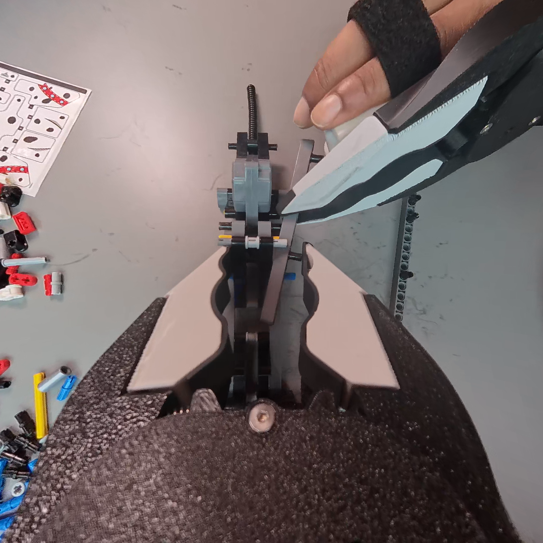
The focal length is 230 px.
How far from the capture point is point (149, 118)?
0.651 ft

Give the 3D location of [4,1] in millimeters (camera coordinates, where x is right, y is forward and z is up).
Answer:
(-247, 211, 250)

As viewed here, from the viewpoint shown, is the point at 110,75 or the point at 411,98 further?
the point at 110,75

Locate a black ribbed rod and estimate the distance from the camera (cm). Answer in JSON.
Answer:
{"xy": [253, 110], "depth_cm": 19.9}

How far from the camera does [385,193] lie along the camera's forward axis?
14.4cm

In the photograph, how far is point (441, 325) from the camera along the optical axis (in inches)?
7.05

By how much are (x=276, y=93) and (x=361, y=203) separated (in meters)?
0.150

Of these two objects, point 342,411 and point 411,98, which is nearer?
point 342,411

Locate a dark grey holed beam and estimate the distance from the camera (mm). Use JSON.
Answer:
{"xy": [282, 258], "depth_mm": 138}

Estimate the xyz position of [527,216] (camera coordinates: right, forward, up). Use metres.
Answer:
(0.228, 0.202, 0.049)

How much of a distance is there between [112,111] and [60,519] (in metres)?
0.261

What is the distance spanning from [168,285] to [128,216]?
0.216 ft

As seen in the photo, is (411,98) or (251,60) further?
(251,60)

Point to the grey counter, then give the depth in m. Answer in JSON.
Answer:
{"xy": [132, 147], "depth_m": 0.192}

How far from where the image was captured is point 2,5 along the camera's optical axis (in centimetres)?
21.0

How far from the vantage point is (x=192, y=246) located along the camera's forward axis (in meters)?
0.180

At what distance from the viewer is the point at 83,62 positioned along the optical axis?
205 millimetres

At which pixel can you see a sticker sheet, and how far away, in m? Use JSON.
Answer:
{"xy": [32, 126], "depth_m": 0.190}

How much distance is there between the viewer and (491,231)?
19.7 centimetres

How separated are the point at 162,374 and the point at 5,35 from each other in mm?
347

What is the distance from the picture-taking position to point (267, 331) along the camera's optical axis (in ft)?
0.506
